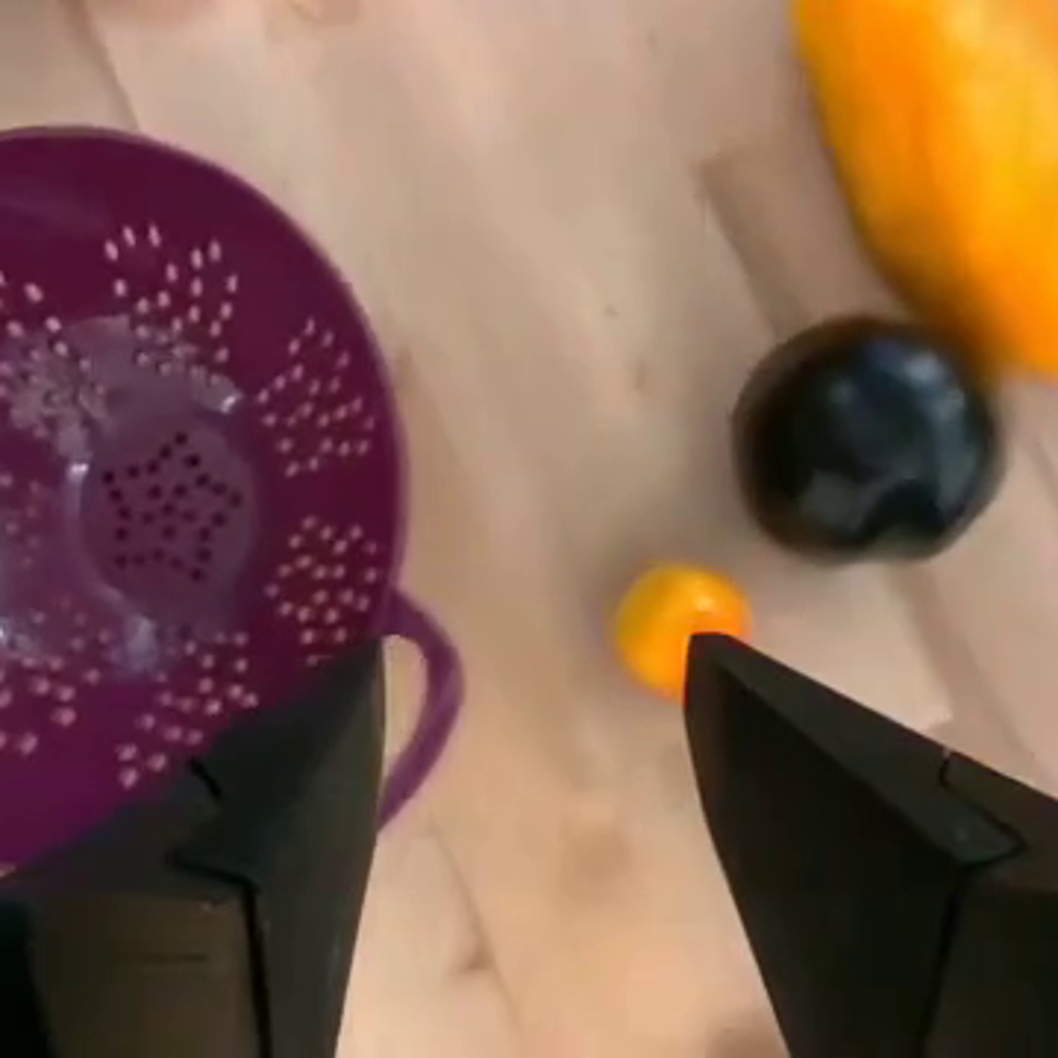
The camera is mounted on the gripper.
### With the wrist camera held in place, toward which side should the dark ball be moved to centre it horizontally in the image?
left

### Would the robot find the dark ball narrow enough for its fingers, which open to 8 centimeters? Write 1 for yes and 0 for no.
1

